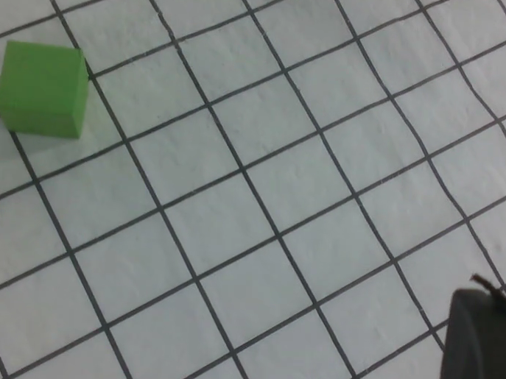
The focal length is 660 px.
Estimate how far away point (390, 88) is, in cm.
39.3
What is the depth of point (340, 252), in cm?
35.7
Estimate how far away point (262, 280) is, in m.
0.346
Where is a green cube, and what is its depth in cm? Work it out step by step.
Pixel: (41, 89)
Endpoints: (36, 135), (48, 44)
Apparent size = √((48 − 36)² + (135 − 44)²) = 92 px
True size ≈ 4.8 cm
Depth = focal length × true size ÷ apparent size = 660 × 4.8 ÷ 92 = 34.4 cm
